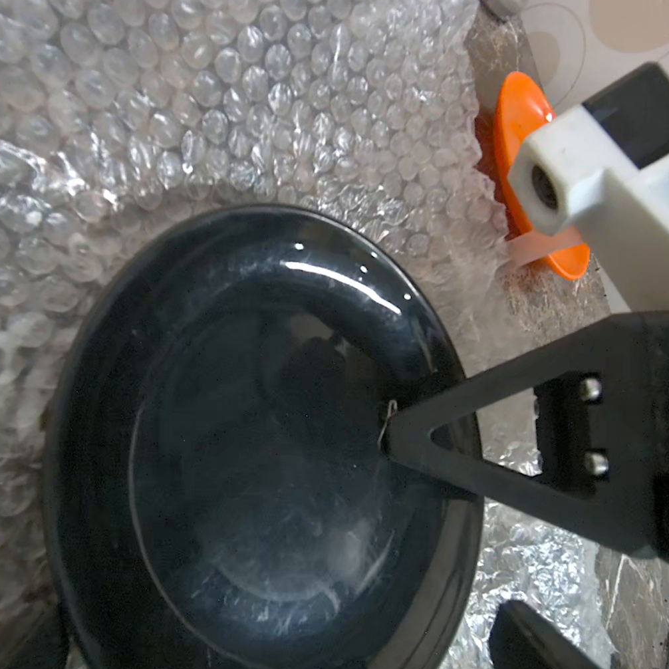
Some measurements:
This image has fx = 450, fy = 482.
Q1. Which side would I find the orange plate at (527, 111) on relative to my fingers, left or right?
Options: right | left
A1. right

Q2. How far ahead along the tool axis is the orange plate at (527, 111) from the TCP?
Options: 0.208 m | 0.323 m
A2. 0.323 m

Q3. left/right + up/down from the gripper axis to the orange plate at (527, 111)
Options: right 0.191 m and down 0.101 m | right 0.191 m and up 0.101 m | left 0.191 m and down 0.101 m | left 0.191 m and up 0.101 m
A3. right 0.191 m and up 0.101 m

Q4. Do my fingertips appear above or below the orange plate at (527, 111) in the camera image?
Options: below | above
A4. below

